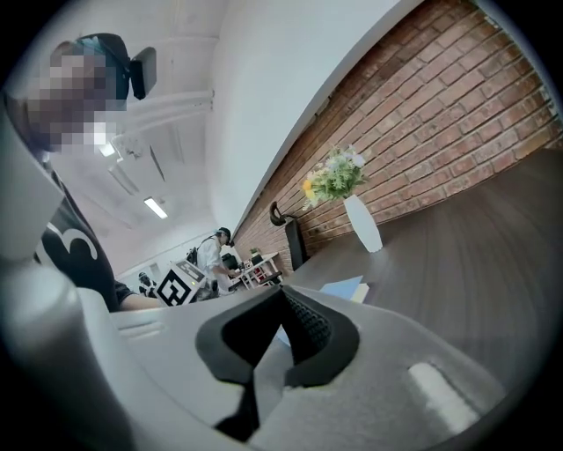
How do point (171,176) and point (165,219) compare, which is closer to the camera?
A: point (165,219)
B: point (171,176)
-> B
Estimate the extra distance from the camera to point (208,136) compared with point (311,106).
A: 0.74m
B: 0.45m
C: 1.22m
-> C
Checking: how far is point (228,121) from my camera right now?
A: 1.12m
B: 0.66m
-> A
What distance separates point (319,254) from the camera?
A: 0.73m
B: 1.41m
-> A
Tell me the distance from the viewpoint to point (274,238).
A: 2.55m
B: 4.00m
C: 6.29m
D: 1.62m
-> D
